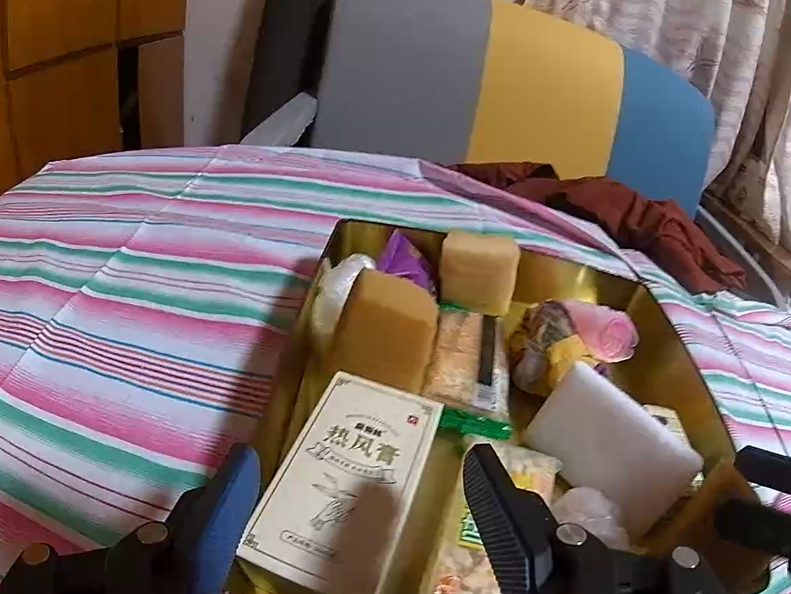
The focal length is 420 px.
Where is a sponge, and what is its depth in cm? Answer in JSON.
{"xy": [477, 266], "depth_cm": 28.1}
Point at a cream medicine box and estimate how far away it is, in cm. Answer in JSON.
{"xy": [329, 516], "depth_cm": 13.9}
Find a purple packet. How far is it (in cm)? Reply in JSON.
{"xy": [401, 260], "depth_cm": 29.4}
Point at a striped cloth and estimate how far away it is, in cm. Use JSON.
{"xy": [68, 365], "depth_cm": 23.2}
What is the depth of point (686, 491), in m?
0.158
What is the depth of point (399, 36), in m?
0.795
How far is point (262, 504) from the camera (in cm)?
14.0
